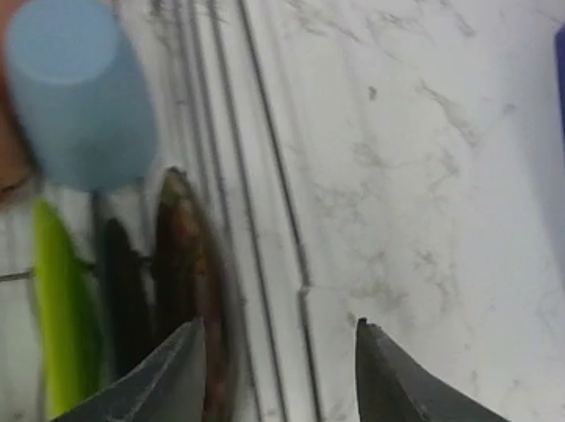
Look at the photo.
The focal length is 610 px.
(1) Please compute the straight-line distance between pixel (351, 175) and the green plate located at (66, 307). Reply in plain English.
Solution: A straight line from pixel (351, 175) to the green plate located at (66, 307) would be 0.251 meters long.
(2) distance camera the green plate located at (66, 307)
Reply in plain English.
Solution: From where the picture was taken, the green plate located at (66, 307) is about 0.237 meters away.
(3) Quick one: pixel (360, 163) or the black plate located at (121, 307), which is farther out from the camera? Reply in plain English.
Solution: Of the two, the black plate located at (121, 307) and pixel (360, 163), the farther is pixel (360, 163).
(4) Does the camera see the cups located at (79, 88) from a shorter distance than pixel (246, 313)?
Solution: Yes
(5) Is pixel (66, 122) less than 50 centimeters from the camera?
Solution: Yes
